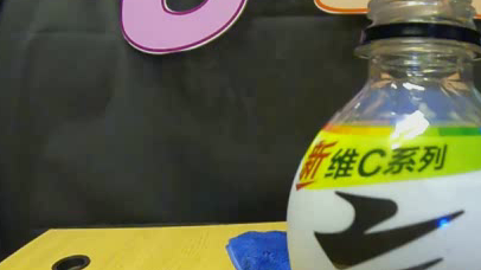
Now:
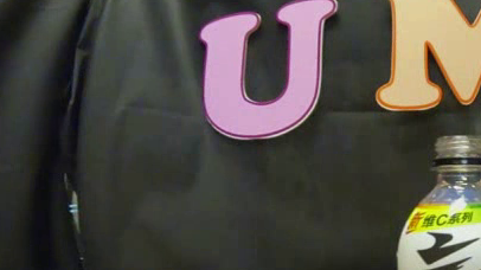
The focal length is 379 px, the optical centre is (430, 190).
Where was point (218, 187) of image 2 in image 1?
[133, 111]
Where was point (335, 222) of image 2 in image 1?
[262, 146]
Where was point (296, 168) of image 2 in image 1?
[220, 83]
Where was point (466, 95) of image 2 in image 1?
hidden
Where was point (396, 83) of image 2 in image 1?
out of view
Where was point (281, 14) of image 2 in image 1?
out of view
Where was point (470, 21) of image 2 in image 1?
out of view
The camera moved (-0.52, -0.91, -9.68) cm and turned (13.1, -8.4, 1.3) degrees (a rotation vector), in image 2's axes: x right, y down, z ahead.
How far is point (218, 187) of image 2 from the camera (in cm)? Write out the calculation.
Same point in image 1: (133, 111)
Lens distortion: too large to triangulate
Depth ≈ 66.3 cm
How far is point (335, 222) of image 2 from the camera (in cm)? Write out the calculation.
Same point in image 1: (262, 146)
Lens distortion: too large to triangulate
Depth ≈ 69.2 cm
